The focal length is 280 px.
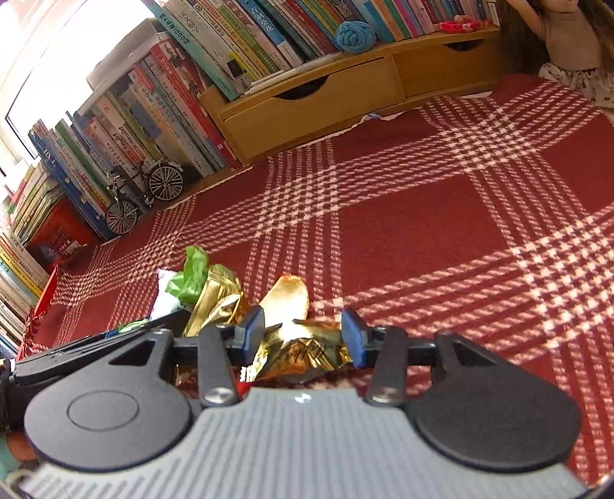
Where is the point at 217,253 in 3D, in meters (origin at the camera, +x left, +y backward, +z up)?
(0.087, -0.282, -0.009)

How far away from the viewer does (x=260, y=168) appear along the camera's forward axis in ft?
1.20

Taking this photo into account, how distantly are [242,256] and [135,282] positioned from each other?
0.560ft

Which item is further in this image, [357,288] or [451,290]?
[357,288]

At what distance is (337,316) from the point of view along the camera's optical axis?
0.590 feet

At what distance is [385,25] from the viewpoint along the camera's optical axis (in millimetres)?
284

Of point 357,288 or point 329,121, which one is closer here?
point 357,288

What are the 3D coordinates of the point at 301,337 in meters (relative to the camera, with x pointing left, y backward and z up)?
(0.001, -0.148, -0.050)

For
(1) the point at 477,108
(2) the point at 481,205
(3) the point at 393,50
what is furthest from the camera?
(3) the point at 393,50

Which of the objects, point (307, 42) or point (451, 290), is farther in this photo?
point (307, 42)

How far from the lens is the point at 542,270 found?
132 millimetres

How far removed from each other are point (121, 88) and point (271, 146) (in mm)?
276

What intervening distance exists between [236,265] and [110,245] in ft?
1.20

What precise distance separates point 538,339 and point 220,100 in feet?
1.47

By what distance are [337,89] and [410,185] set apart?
0.19 metres

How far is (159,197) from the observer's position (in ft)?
1.50

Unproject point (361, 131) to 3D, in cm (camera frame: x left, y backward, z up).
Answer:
(-7.0, -32.2, 13.6)

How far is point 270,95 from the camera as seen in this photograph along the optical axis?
34.4 cm

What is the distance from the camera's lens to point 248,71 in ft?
1.20

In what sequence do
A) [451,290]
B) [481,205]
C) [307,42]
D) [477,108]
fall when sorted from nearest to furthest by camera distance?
[451,290], [481,205], [477,108], [307,42]

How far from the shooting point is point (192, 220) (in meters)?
0.35

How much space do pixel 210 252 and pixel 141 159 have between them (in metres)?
0.28

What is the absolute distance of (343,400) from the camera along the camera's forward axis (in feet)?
0.18
